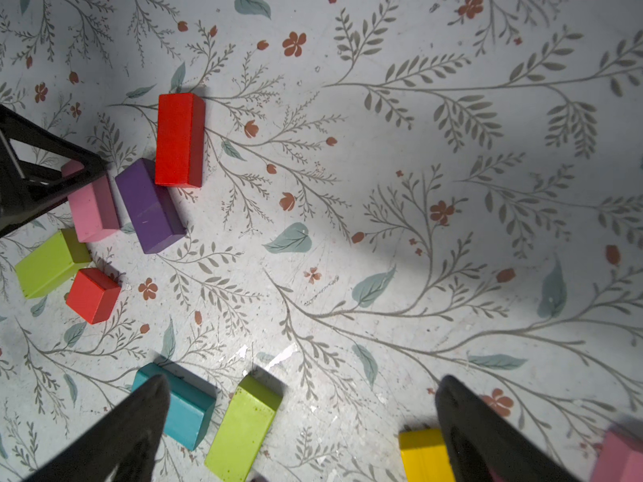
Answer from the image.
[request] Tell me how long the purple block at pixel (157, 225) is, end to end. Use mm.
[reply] About 63 millimeters.
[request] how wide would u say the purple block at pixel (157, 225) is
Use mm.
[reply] I'd estimate 31 millimeters.
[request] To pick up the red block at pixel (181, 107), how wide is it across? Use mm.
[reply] Around 32 millimeters across.
